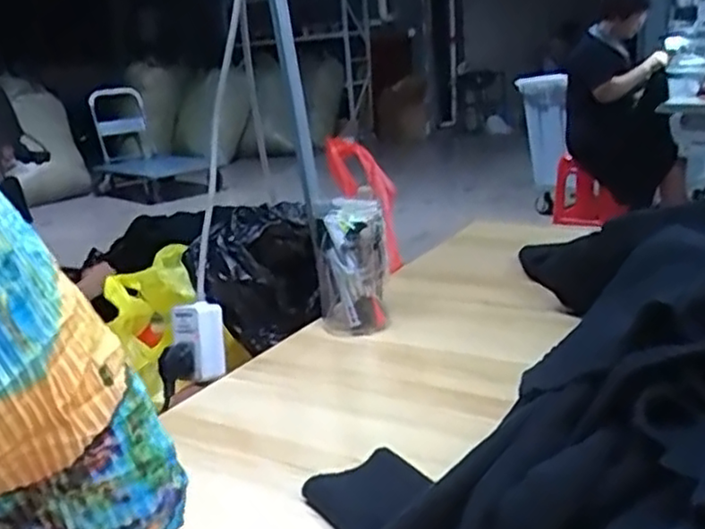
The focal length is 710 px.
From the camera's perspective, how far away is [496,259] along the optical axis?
3.607ft

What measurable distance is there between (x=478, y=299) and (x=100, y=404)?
28.90 inches

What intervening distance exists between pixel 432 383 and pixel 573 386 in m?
0.268

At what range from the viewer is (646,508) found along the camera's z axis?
37.6 cm

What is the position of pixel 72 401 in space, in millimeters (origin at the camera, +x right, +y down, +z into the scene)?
(-91, 45, 232)

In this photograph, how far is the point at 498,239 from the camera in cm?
119.4

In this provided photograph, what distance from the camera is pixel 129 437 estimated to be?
9.97 inches

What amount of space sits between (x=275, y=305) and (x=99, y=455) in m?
0.629

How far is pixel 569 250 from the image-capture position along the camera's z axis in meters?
0.887

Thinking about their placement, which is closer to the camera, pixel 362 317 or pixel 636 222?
pixel 636 222

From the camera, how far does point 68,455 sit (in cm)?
23.6

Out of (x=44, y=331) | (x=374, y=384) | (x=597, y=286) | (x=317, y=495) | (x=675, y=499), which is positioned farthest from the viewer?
(x=597, y=286)

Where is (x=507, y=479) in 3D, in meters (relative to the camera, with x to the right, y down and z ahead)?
(0.089, 0.123, 0.408)

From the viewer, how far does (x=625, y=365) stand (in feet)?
1.418

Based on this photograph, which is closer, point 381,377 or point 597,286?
point 381,377

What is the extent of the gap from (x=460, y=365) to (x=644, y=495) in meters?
0.376

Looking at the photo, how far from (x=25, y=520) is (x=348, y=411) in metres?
0.419

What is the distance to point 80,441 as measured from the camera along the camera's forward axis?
0.776ft

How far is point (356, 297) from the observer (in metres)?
0.826

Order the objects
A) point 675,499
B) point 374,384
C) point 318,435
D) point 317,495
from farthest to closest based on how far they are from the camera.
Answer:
point 374,384
point 318,435
point 317,495
point 675,499

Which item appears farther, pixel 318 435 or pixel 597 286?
pixel 597 286

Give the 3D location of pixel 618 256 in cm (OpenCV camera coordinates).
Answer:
(29.3, -0.8, 78.4)

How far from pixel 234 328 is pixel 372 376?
20.5cm
